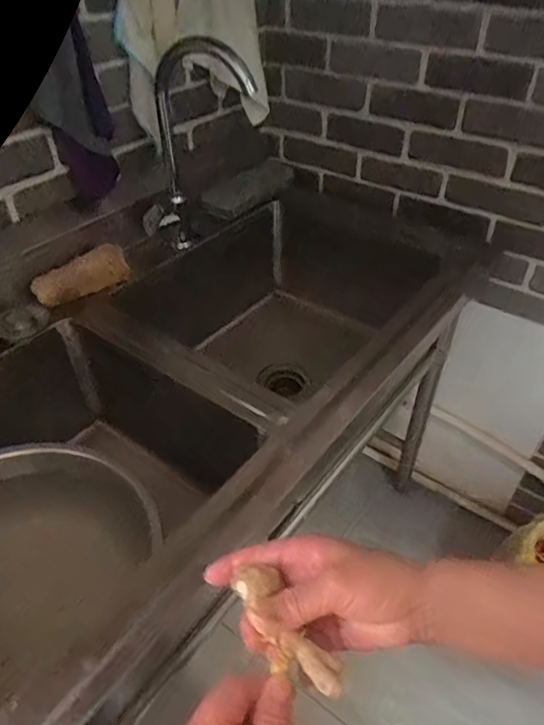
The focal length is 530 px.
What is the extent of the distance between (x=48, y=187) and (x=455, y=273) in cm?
81.3

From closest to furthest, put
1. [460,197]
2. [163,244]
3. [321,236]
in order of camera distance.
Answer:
[163,244] < [460,197] < [321,236]

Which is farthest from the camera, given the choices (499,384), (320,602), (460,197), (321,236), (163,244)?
(321,236)

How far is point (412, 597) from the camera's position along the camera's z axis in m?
0.33

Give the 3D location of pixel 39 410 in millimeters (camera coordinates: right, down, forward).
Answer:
(-474, 98, 1084)

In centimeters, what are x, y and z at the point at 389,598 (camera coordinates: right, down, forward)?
(7.3, 14.7, 33.1)

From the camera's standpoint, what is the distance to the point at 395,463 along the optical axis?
1602 mm

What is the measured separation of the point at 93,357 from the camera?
861 millimetres

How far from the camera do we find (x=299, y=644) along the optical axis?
12.71 inches

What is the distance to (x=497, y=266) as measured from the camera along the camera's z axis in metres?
1.12

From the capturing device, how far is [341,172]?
1324mm

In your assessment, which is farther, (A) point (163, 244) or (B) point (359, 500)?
(B) point (359, 500)

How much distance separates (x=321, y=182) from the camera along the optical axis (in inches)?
50.84

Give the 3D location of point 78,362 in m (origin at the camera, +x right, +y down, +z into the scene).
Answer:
(-0.326, 0.001, 0.895)

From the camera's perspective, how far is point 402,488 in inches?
60.82

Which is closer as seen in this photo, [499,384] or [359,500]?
[499,384]

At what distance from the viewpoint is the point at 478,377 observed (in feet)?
4.22

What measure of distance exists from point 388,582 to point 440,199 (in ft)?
3.37

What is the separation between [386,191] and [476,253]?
294 mm

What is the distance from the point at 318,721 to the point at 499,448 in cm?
74.9

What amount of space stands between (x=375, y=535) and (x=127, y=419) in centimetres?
80.5

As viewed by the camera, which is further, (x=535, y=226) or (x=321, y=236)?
(x=321, y=236)

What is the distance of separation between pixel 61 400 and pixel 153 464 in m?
0.26
